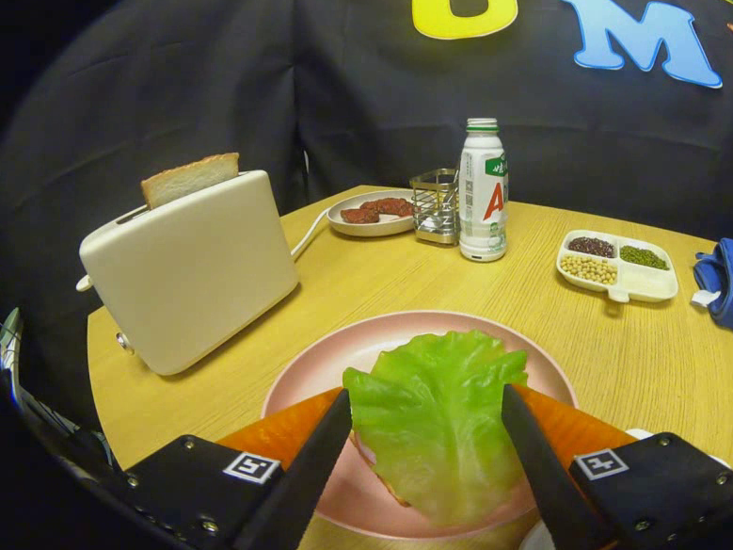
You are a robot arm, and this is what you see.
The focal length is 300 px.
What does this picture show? A gripper holds a lettuce leaf over a pink plate on a wooden table, with a toaster, a white bottle, a plate of reddish-brown meat and a divided dish of beans around it.
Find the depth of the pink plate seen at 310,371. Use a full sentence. Looking through the camera, the pink plate seen at 310,371 is about 22.6 centimeters away.
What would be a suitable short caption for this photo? A gripper places lettuce on a pink plate beside a toaster.
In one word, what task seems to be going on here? Sandwich-making
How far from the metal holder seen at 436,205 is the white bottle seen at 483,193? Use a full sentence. As the crow flies, the white bottle seen at 483,193 to the metal holder seen at 436,205 is 9.7 centimeters.
